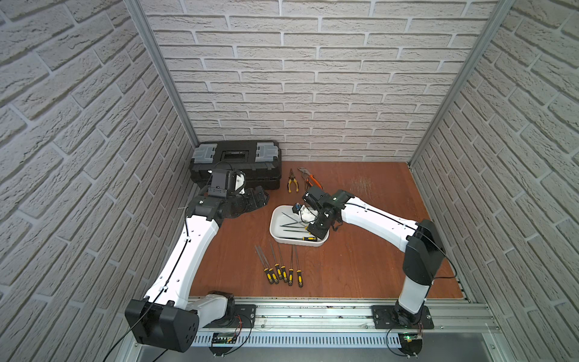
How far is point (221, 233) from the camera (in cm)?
95.9
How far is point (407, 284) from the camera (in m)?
0.577
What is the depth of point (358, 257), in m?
0.897
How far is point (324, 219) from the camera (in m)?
0.684
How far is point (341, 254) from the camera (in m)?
0.899
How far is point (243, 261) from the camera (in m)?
0.879
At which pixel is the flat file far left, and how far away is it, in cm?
(267, 271), 84.8 cm
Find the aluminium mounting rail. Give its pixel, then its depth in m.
(274, 317), 0.768 m
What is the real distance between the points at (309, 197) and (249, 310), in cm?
45.6
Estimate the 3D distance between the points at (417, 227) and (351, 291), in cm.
45.0
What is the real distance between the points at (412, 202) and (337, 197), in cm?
62.7
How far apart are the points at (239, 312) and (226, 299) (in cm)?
15.5
